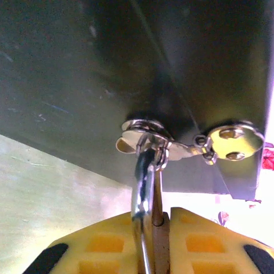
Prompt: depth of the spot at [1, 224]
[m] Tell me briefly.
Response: From the lens, the spot at [1, 224] is about 0.086 metres away.

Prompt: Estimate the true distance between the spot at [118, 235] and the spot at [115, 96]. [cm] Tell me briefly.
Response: The spot at [115, 96] lies at a distance from the spot at [118, 235] of about 4.2 centimetres.

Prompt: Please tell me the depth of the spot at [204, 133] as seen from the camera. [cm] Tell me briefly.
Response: The z-distance from the camera to the spot at [204, 133] is 6.5 centimetres.

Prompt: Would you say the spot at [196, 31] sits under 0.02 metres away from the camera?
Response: No.

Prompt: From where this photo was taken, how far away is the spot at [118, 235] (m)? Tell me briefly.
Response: The spot at [118, 235] sits 0.069 metres from the camera.

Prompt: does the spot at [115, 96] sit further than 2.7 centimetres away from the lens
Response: Yes.

